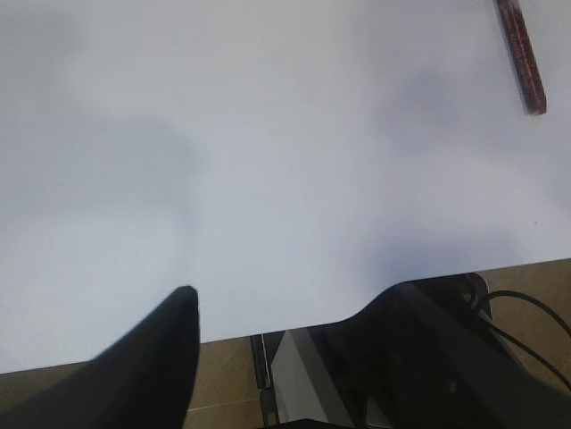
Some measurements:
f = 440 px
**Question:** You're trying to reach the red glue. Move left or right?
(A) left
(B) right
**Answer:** (B)

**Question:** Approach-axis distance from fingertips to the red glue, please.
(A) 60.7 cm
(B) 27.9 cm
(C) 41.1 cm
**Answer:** (B)

